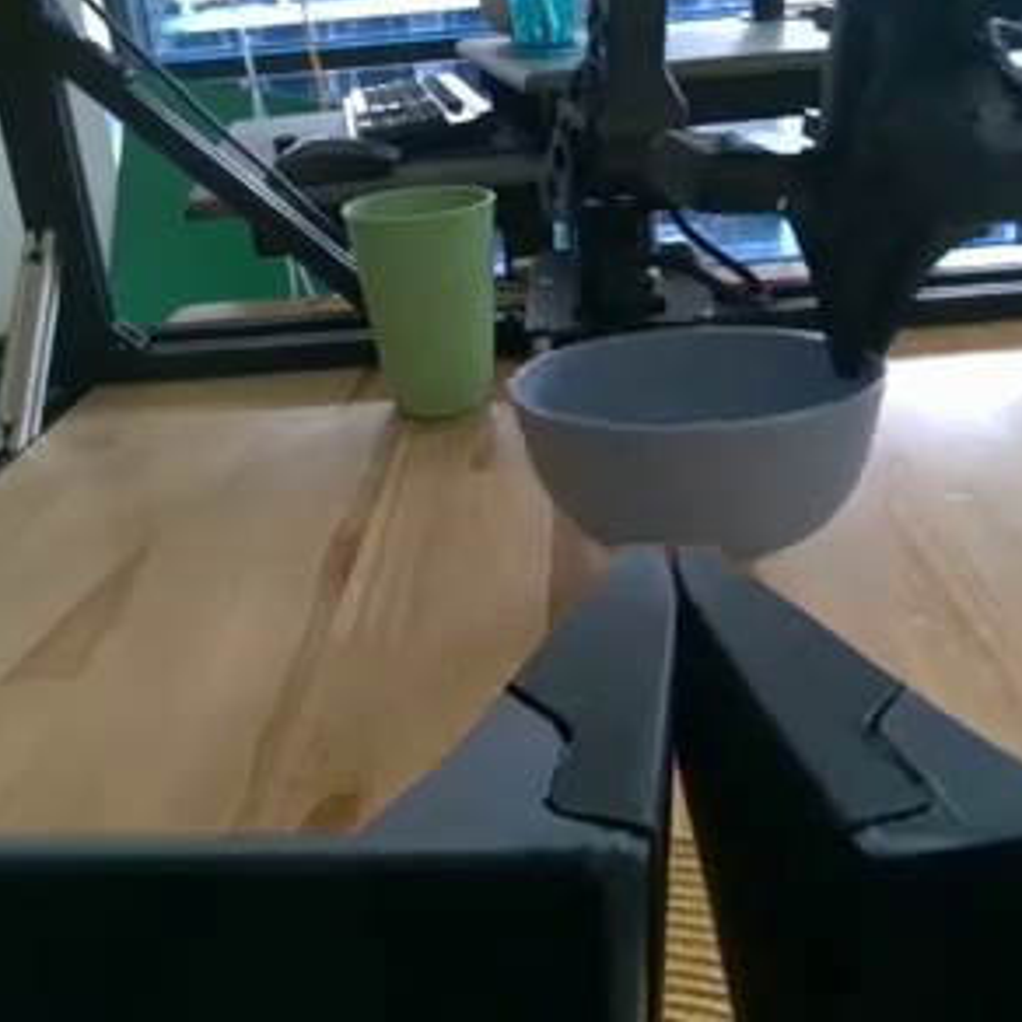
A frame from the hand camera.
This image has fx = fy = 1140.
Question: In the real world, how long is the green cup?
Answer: about 5.4 in

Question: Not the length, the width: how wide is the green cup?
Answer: about 2.7 in

